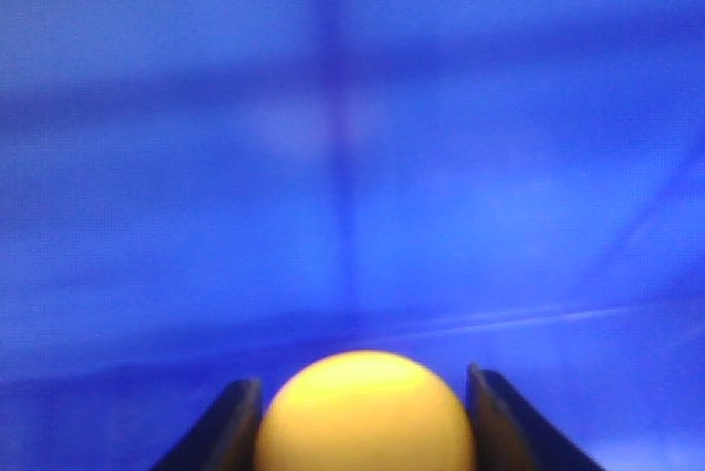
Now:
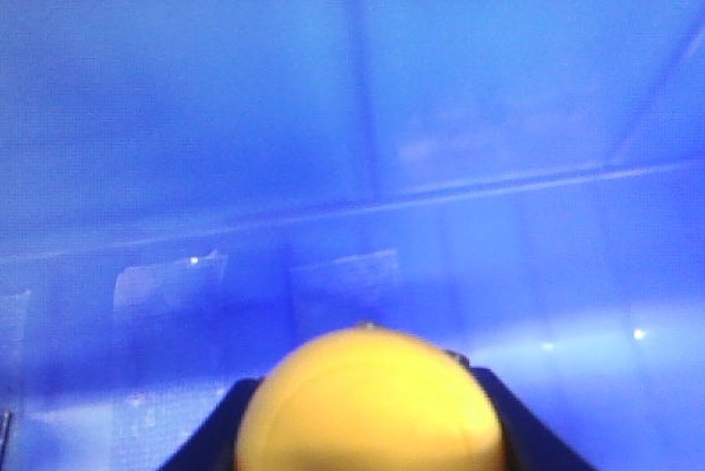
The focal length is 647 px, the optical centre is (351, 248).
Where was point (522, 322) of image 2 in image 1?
hidden
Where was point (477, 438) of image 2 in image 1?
moved
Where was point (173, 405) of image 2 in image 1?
out of view
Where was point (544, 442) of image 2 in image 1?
on the gripper
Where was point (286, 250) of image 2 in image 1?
hidden
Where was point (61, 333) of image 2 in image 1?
[51, 464]
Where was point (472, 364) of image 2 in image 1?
out of view
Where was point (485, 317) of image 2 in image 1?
hidden
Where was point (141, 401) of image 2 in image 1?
out of view
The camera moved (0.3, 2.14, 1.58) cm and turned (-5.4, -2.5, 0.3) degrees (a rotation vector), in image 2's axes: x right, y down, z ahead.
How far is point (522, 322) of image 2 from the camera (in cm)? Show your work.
In image 1: hidden, so can't triangulate
Estimated depth ≈ 17.2 cm
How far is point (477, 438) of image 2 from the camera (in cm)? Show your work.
In image 1: it moved, so can't triangulate
Estimated depth ≈ 8.8 cm
